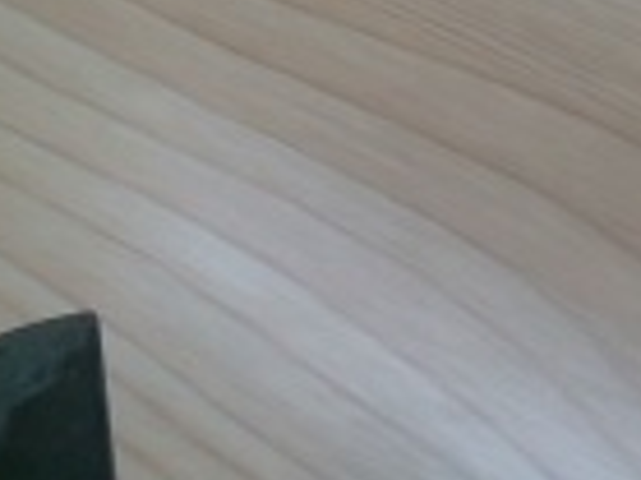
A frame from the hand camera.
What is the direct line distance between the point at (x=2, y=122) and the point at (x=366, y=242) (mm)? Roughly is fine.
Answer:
around 61 mm
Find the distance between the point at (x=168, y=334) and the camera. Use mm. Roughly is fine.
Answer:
around 132 mm
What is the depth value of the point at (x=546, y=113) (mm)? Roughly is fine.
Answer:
around 139 mm
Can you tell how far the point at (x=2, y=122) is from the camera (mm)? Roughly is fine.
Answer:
around 157 mm
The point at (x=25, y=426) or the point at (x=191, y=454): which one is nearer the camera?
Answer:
the point at (x=25, y=426)
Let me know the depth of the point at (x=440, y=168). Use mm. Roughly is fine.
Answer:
around 138 mm
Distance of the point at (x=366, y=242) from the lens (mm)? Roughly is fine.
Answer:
around 133 mm
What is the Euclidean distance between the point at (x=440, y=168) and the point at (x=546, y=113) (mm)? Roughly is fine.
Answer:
around 17 mm
